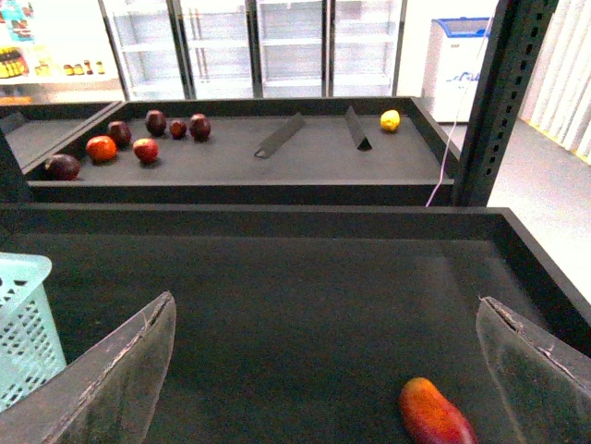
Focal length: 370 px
Operator: Work out how far the gripper fingertips are from the orange-red fruit at (x=434, y=421).
Robot: Estimated at 415 millimetres.
